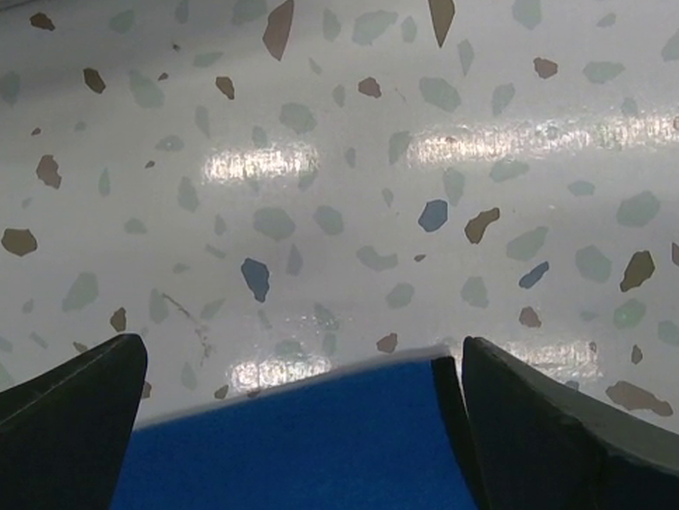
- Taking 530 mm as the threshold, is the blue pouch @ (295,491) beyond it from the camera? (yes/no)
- no
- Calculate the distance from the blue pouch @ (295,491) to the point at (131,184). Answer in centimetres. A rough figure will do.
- Best guess: 17 cm.
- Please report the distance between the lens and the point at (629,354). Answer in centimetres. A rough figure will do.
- Approximately 25 cm.
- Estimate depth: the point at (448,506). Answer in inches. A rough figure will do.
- I'd say 10 in.
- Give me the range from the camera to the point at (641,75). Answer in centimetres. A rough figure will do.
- Estimated at 24 cm.
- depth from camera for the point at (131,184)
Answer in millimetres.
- About 265 mm from the camera.
